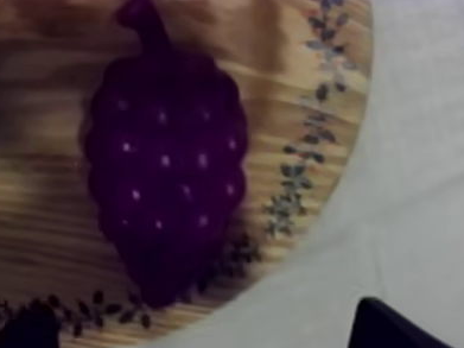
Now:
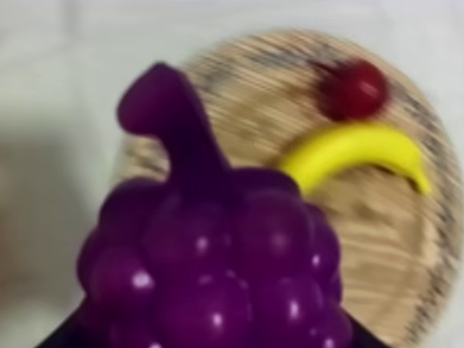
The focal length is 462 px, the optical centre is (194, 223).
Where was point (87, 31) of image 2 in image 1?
out of view
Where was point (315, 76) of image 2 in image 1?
out of view
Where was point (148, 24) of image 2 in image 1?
out of view
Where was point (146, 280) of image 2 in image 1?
moved
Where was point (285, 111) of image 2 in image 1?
out of view
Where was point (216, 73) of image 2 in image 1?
out of view
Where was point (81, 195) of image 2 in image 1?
out of view
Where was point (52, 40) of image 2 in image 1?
out of view
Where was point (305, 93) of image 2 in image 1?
out of view
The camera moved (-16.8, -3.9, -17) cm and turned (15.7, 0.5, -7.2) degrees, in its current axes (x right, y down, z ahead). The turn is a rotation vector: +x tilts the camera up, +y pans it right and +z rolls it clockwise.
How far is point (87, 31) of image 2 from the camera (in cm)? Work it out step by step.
Same point in image 1: out of view, so can't triangulate
Depth by eye: about 35.5 cm
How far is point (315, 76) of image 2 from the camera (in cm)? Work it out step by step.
Same point in image 1: out of view, so can't triangulate
Depth by eye: about 37.4 cm
